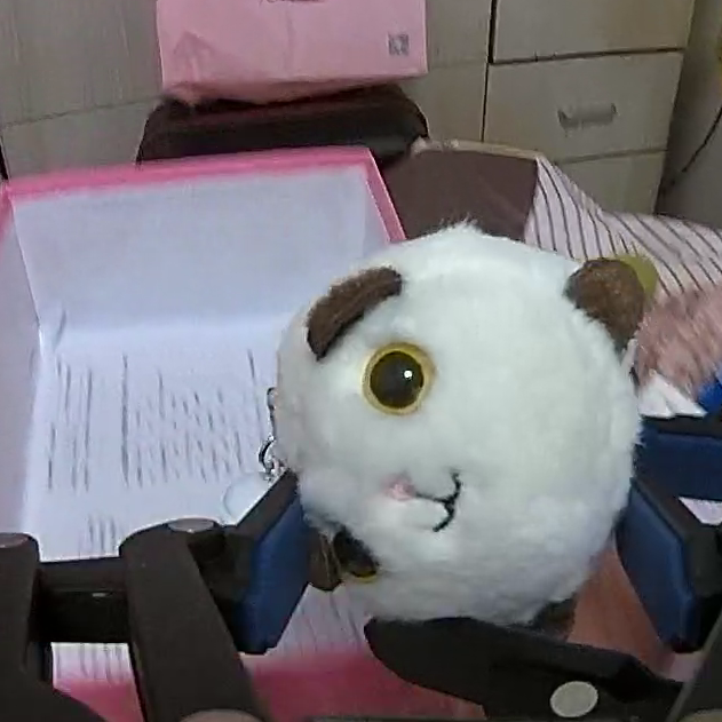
1. Would you mind estimating how wide the pale plush located at (x=484, y=501) is? No need to be exact.
2 inches
2. What's the z-distance of the pale plush located at (x=484, y=501) from the camera?
A: 8 inches
B: 13 inches
C: 5 inches
C
